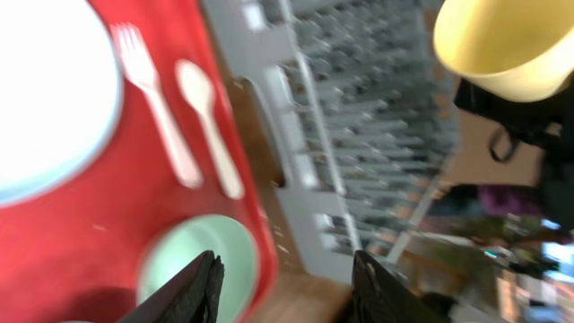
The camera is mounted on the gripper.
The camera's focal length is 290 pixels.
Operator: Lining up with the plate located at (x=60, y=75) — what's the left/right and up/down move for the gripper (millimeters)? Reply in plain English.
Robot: Needs 176 millimetres left and 34 millimetres up to point at the plate located at (x=60, y=75).
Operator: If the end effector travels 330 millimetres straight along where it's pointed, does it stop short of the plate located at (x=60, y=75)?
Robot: no
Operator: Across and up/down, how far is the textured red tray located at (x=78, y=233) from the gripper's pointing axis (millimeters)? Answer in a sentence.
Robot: To center the textured red tray located at (x=78, y=233) on the tool axis, the gripper moves 171 millimetres left and 84 millimetres down.
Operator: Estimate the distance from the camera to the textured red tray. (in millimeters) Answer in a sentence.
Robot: It's roughly 236 millimetres from the lens.
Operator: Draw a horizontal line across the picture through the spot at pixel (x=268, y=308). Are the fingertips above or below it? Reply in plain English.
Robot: The fingertips appear above the spot at pixel (x=268, y=308) in the picture.
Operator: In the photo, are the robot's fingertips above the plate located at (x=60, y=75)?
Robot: No.
